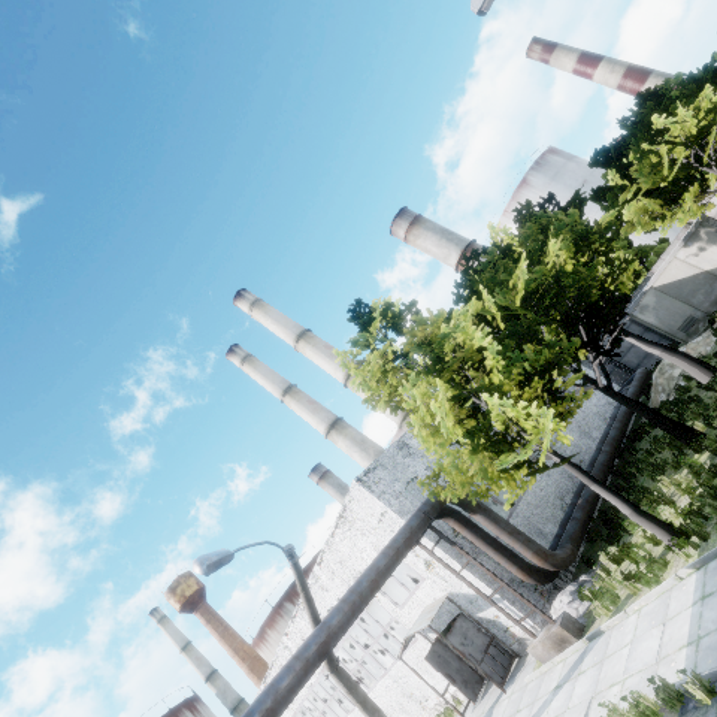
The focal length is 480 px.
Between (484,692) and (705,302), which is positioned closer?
(484,692)

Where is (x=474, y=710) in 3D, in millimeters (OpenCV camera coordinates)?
(4110, 12657, 16611)

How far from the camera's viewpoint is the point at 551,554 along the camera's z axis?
1495cm

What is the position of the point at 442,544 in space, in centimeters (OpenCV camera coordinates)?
(292, 663, 1669)

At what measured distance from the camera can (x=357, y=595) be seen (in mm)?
11949

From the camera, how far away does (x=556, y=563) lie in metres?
14.9

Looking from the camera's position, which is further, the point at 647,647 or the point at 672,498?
the point at 672,498

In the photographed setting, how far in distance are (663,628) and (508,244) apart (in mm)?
14701

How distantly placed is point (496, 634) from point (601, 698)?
709 centimetres

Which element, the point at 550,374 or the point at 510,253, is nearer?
the point at 550,374

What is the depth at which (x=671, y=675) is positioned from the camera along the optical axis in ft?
27.4

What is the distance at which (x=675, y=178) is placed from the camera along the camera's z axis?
25.5 meters

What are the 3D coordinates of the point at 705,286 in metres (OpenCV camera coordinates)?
(16.99, -3.39, 25.53)

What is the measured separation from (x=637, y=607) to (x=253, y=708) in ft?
29.0

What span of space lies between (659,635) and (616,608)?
9.40 ft

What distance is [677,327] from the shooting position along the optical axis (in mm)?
26765

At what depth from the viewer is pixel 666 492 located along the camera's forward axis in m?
14.8

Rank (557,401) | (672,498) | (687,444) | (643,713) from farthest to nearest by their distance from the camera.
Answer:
(687,444), (672,498), (557,401), (643,713)

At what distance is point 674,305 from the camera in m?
26.5

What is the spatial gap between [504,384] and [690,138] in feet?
55.7

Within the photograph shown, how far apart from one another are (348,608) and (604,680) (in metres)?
5.69

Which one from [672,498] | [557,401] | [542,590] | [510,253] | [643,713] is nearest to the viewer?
[643,713]

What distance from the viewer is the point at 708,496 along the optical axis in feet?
38.1
